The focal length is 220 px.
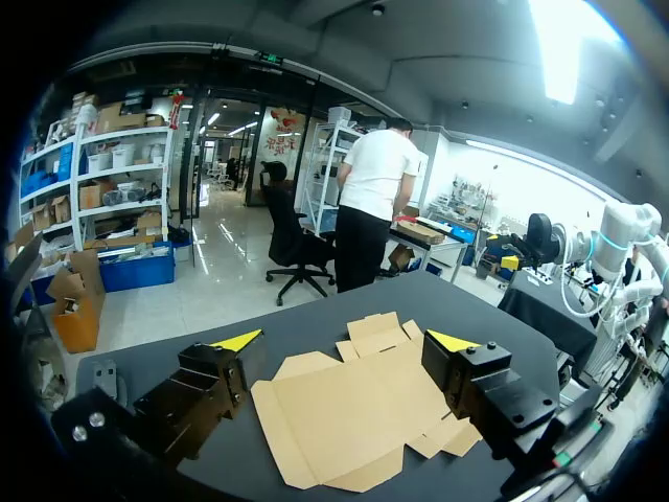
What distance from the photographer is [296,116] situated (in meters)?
2.592

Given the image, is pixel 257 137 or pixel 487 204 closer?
pixel 257 137

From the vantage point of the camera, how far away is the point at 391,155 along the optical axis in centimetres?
124.6

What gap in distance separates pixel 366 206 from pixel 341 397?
115.8 centimetres

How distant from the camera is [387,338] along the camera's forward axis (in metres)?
0.469

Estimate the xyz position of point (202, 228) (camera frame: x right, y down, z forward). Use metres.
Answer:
(-2.201, -0.467, 2.892)

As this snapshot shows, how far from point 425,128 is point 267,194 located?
4.064 m

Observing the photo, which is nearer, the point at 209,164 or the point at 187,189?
the point at 187,189

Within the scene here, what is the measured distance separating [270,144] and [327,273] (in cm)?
193.7

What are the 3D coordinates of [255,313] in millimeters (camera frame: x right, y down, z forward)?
(-666, 413, 1533)

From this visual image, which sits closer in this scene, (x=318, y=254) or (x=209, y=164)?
(x=318, y=254)

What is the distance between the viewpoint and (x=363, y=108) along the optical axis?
3725mm

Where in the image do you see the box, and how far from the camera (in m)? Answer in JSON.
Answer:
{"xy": [354, 407], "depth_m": 0.293}

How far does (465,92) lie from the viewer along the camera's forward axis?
8.829 feet

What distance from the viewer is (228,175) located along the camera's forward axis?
455.2cm

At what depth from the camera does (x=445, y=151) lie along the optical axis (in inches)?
162.73

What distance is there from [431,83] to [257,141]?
312.8cm

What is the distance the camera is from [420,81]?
2.765 meters
